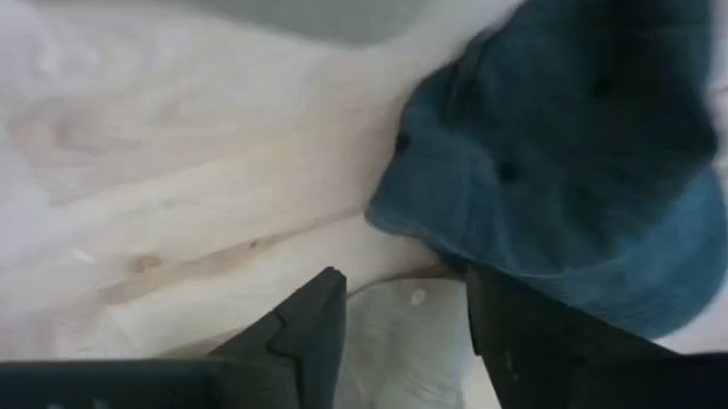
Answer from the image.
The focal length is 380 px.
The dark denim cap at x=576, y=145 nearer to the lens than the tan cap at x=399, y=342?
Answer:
Yes
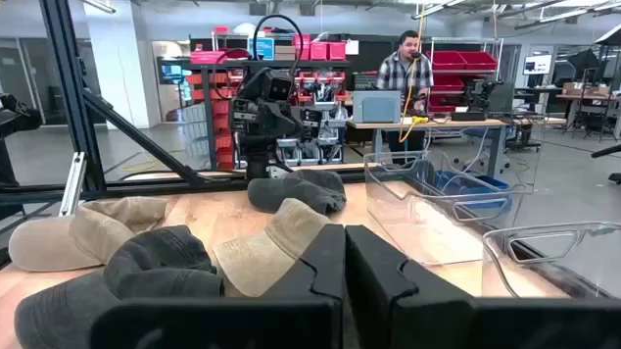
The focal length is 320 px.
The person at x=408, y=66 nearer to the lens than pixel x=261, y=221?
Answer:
No
